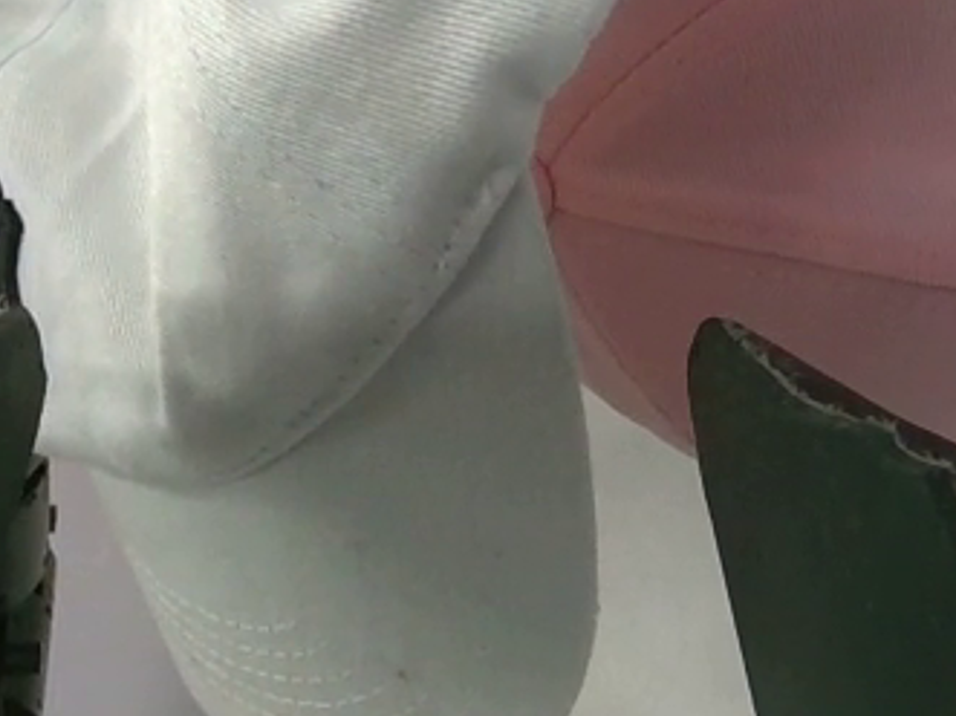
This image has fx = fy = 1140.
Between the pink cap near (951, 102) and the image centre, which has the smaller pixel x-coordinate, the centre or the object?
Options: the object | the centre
the centre
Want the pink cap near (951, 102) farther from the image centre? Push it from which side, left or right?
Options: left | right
left
